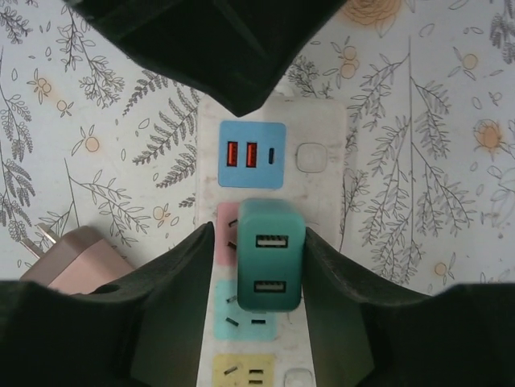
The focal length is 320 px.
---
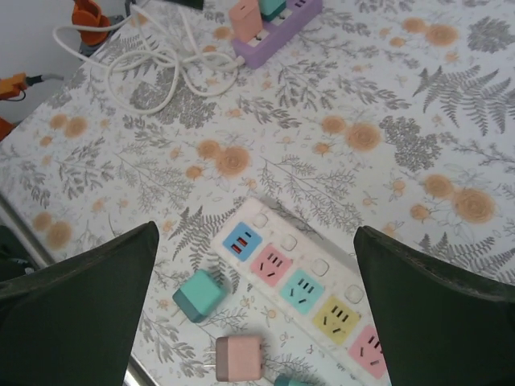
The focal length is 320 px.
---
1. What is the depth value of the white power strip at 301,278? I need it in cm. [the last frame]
32.8 centimetres
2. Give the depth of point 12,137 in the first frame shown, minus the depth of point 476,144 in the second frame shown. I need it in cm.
-18.8 centimetres
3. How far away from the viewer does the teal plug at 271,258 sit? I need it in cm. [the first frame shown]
12.0 centimetres
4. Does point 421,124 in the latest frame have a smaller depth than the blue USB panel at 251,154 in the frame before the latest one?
No
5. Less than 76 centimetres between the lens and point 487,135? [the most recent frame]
Yes
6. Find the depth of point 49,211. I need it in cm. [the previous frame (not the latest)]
19.0 centimetres
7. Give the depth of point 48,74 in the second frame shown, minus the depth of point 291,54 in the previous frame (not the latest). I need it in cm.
49.9 centimetres
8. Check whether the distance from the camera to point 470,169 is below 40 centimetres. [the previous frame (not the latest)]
Yes
